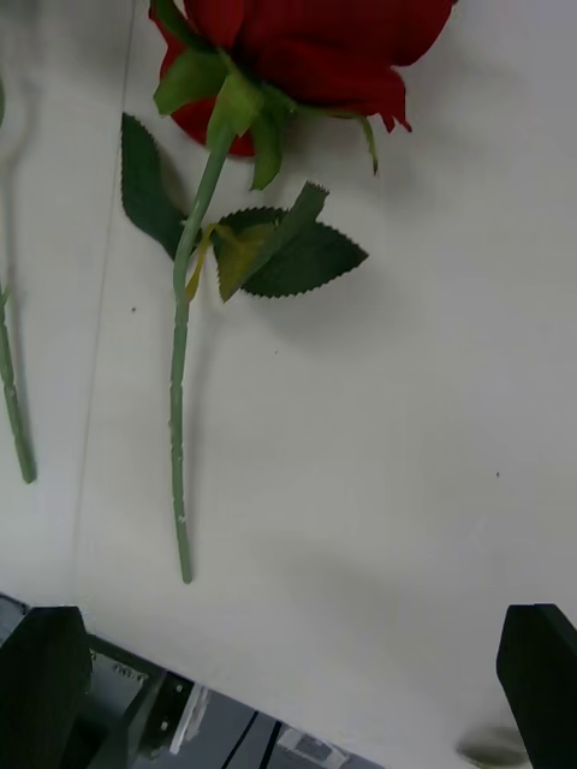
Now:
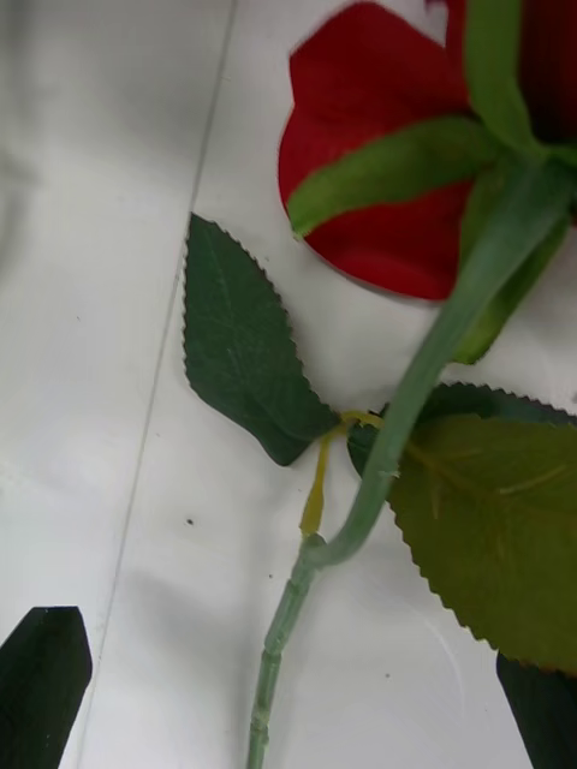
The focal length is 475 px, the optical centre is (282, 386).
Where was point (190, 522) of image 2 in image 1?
[134, 309]
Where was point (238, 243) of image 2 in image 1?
[144, 127]
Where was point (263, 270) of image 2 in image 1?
[157, 142]
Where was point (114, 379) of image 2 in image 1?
[88, 215]
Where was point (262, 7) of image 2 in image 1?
out of view
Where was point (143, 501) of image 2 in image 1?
[108, 296]
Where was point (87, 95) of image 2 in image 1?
[66, 45]
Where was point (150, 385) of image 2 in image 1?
[108, 218]
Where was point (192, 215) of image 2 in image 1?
[123, 113]
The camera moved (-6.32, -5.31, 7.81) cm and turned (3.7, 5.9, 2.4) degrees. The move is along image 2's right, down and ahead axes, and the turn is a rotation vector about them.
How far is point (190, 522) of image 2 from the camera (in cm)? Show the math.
Same point in image 1: (134, 309)
Lens distortion: small
With the camera's turn undone = (134, 309) rotated by (-3.7, -5.9, -2.4) degrees = (77, 345)
Parallax in y = 345 - 522 = -177 px
Pixels from centre = 345 - 386 = -41 px
Depth = (focal length × move down - pixels from centre × move ahead) / parallax = (475 × (-5.31) - (-41) × 7.81) / (-177) = (-2522.25 - (-320.21)) / (-177) = -2202.04 / (-177) = 12.4 cm
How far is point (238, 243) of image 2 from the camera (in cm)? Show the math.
Same point in image 1: (144, 127)
Lens distortion: small
With the camera's turn undone = (144, 127) rotated by (-3.7, -5.9, -2.4) degrees = (84, 164)
Parallax in x = 84 - 238 = -154 px
Pixels from centre = 84 - 282 = -198 px
Depth = (focal length × move right - pixels from centre × move ahead) / parallax = (475 × (-6.32) - (-198) × 7.81) / (-154) = (-3002 - (-1546.38)) / (-154) = -1455.62 / (-154) = 9.5 cm
